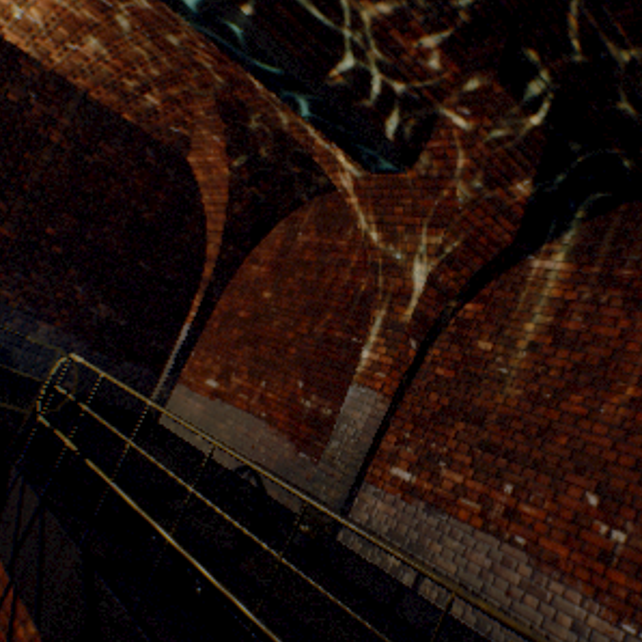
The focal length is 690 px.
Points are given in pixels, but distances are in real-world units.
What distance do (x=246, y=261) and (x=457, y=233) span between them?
4.90 metres

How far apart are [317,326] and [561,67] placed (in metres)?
4.66

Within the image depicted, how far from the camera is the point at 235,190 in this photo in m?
10.2

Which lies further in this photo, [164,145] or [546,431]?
[164,145]

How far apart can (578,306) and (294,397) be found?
384cm

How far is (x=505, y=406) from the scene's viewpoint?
6073 mm

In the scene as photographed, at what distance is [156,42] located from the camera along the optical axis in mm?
8054

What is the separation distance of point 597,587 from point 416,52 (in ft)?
14.1

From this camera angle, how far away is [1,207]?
31.4 feet

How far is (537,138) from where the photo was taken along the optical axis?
5.75 metres

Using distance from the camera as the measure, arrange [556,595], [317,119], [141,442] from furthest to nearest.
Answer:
[141,442], [317,119], [556,595]

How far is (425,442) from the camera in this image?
661 centimetres

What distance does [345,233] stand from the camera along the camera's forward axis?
924 cm

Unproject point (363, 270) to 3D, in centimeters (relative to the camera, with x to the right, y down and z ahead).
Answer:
(58, -59, 860)

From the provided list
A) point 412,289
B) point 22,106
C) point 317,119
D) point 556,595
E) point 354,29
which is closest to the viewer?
point 556,595

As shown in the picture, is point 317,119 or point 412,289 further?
point 412,289

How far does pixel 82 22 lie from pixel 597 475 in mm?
7401

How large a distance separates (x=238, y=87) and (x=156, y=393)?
16.2 feet

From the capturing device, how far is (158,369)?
36.1ft

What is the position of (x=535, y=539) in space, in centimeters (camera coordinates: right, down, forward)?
(175, 178, 528)

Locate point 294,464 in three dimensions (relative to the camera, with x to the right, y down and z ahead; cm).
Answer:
(-26, 169, 799)

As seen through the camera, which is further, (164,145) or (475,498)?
(164,145)

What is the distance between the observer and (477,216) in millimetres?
6593
